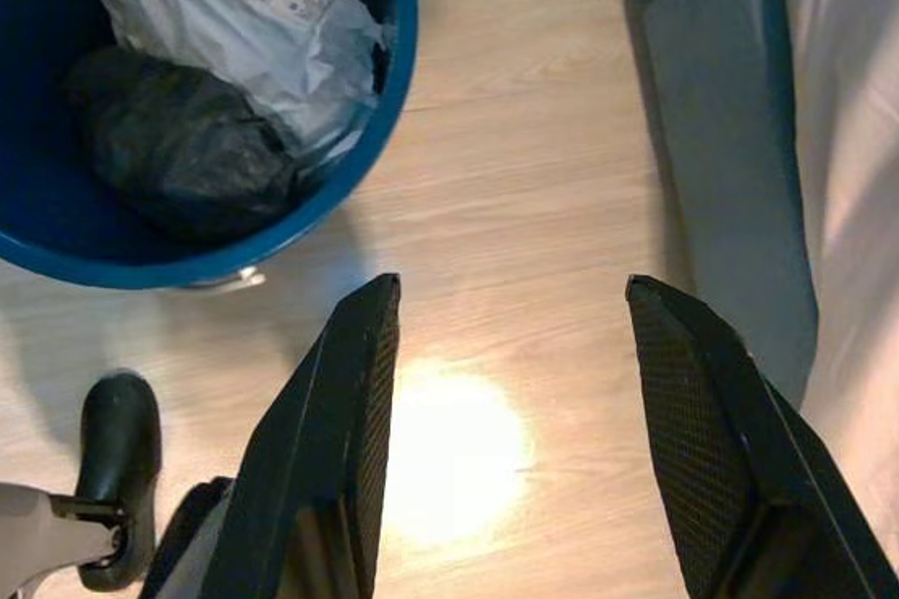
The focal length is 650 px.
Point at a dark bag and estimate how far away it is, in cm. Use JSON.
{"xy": [178, 144], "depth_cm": 47.2}
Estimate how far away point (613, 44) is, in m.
0.674
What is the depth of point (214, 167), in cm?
47.0
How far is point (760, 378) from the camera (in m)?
0.078
